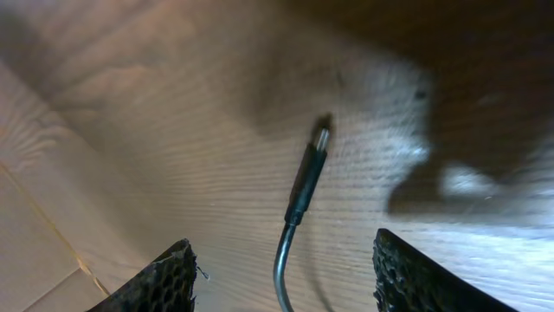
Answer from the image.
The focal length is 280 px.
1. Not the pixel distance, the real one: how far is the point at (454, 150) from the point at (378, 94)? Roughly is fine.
about 3 centimeters
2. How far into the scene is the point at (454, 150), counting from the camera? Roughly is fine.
about 8 centimeters
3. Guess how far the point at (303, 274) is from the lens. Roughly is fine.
about 15 centimeters
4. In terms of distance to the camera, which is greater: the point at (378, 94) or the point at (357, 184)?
the point at (357, 184)
